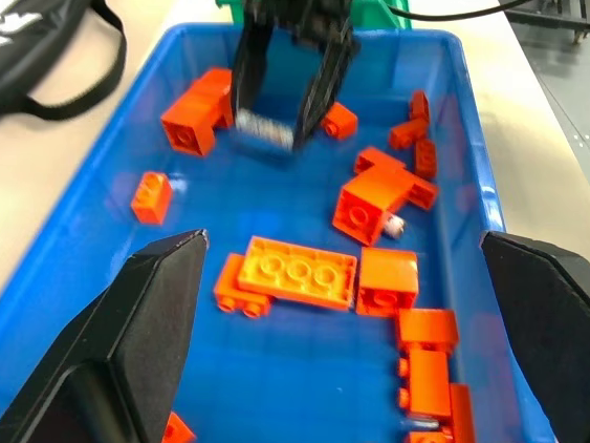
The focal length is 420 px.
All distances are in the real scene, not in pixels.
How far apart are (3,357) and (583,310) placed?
207 mm

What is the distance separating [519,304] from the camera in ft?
0.270

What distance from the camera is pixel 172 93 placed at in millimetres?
319

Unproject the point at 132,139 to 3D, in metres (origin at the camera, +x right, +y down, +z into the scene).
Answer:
(-0.103, -0.052, 0.268)

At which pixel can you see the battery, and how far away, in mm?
(260, 130), 279 mm

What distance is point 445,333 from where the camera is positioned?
20.5 centimetres

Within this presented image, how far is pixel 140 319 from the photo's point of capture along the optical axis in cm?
6.7

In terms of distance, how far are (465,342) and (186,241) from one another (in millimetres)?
160

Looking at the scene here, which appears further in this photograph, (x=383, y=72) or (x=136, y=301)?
(x=383, y=72)

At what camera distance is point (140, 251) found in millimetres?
84

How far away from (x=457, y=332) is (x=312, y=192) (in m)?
0.130

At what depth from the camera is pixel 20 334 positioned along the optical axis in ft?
0.610

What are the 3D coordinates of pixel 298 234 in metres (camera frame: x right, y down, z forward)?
(0.002, 0.008, 0.264)

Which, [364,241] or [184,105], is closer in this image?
[364,241]

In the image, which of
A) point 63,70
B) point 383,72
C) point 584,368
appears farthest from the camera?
point 63,70

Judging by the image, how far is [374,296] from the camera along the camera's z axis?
21.4cm

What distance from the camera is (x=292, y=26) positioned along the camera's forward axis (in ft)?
0.833

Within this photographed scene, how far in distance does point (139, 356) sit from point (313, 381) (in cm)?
15.7
